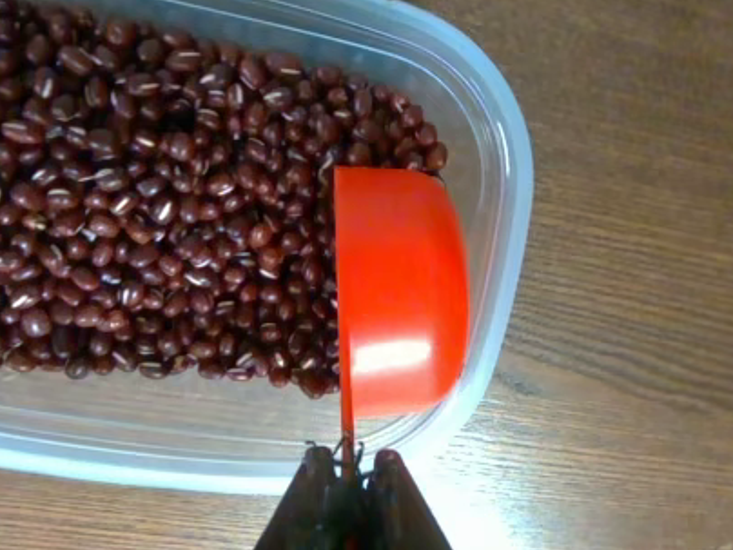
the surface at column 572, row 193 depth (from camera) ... 0.216 m.
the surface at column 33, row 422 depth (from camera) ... 0.203 m.
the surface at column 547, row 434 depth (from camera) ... 0.234 m.
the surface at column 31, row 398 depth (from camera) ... 0.201 m.
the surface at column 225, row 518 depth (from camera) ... 0.221 m.
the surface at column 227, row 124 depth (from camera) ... 0.150 m.
